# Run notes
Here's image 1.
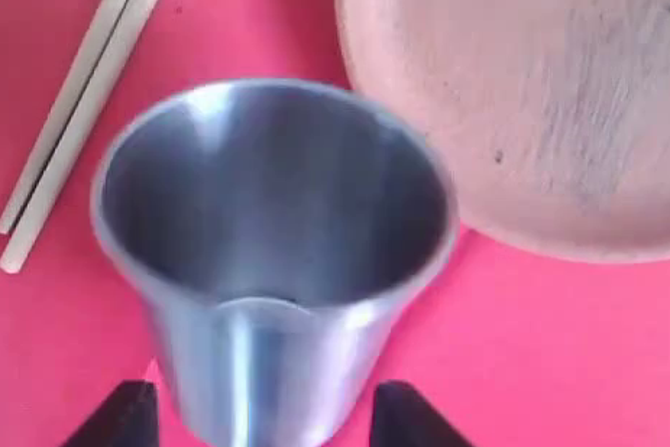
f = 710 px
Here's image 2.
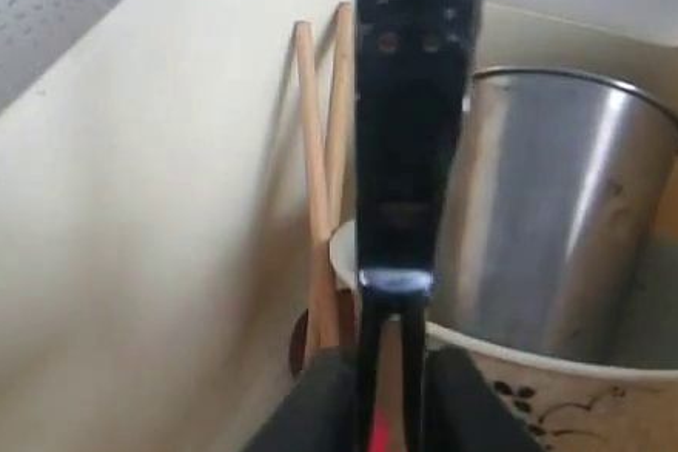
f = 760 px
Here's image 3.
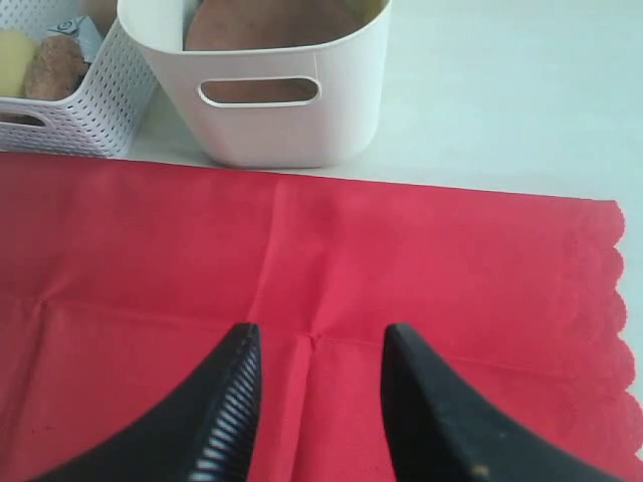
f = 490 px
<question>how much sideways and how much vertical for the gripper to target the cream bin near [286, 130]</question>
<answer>2.3 centimeters to the left; 1.1 centimeters up.</answer>
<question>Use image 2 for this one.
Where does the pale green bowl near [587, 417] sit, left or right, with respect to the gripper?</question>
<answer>Right.</answer>
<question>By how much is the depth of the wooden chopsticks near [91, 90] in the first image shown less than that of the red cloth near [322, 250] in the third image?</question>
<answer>15.8 centimeters.</answer>
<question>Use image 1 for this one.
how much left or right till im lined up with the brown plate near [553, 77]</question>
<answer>8.0 centimeters to the right.</answer>
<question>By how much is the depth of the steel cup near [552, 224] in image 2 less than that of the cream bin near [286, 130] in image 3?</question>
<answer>15.1 centimeters.</answer>
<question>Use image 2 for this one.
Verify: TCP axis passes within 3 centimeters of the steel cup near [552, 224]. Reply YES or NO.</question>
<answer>NO.</answer>
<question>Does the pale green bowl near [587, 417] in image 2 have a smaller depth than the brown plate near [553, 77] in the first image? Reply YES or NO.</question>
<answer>YES.</answer>
